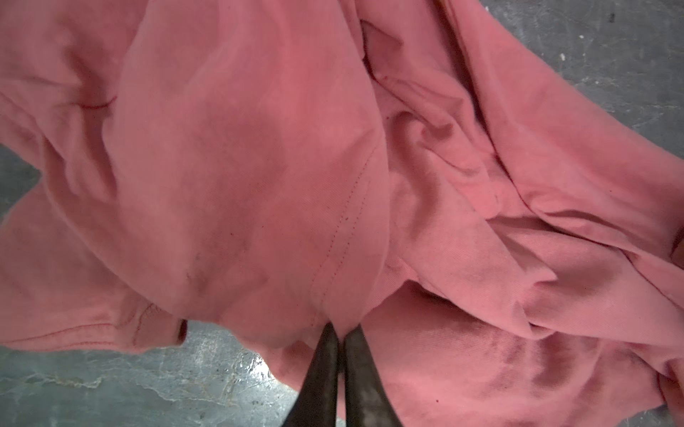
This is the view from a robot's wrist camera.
would 2 centimetres of forward travel leave the gripper short of the cloth at pixel (310, 162)
(yes/no)
yes
Operator question: is the cloth at pixel (310, 162) to the gripper's left in this view? (yes/no)
yes
